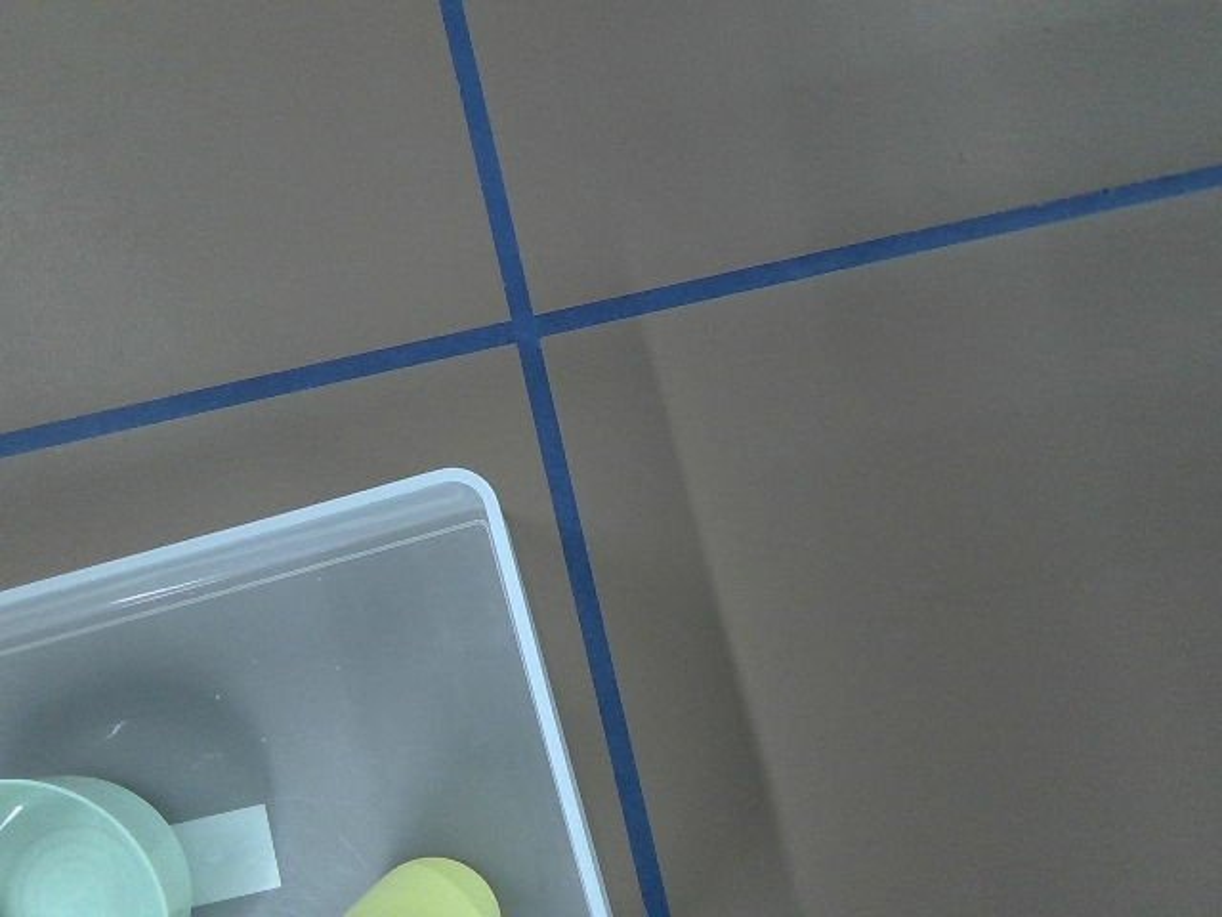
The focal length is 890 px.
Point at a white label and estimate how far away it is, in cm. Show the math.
Position in the image: (230, 849)
Opposite edges: (189, 865), (273, 845)
Size in pixels = sqrt((273 - 189)^2 + (865 - 845)^2) = 86 px
True size: about 3.6 cm
Distance = focal length * true size / size in pixels = 890 * 3.6 / 86 = 37.3 cm
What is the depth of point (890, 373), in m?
0.39
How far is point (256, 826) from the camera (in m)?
0.37
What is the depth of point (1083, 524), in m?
0.38
